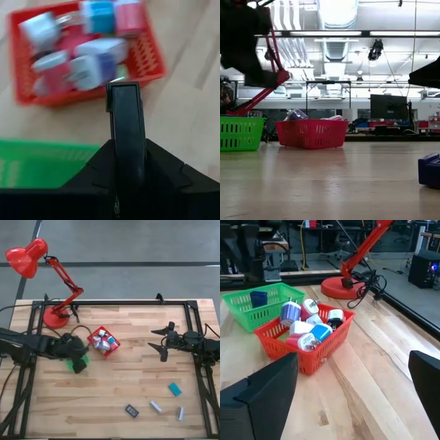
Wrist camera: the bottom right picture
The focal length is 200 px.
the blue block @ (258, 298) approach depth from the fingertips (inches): 13
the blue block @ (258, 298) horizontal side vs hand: left
